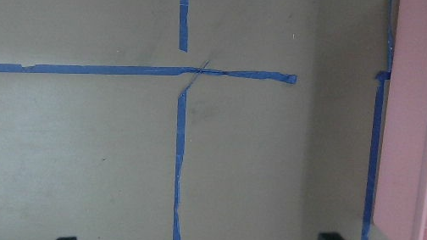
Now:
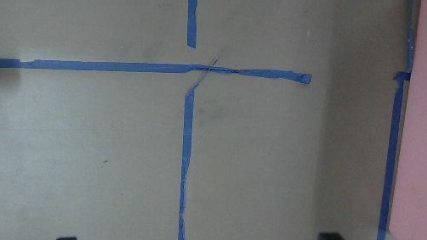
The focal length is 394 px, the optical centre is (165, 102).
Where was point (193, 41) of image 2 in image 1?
[185, 45]
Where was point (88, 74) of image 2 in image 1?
[86, 77]
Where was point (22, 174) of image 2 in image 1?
[24, 173]
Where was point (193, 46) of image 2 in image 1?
[185, 49]
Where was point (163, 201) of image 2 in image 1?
[158, 197]
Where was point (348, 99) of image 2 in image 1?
[332, 98]
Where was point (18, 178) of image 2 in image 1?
[20, 177]
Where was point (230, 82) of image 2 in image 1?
[221, 83]
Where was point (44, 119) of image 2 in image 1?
[45, 120]
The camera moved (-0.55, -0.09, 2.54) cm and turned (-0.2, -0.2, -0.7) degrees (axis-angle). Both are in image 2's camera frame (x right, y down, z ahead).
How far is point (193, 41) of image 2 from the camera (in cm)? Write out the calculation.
Match in image 1: (185, 45)
Lens distortion: small
Corrected for the turn = (185, 45) rotated by (0.2, 0.2, 0.7) degrees = (187, 44)
Disparity in x = 187 − 193 = -6 px, too small to triangulate
Depth by eye ≈ 43.6 cm
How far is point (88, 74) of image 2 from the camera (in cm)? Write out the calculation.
Match in image 1: (86, 77)
Lens distortion: small
Corrected for the turn = (86, 77) rotated by (0.2, 0.2, 0.7) degrees = (88, 75)
Disparity in y = 75 − 74 = 1 px, too small to triangulate
Depth by eye ≈ 44.0 cm
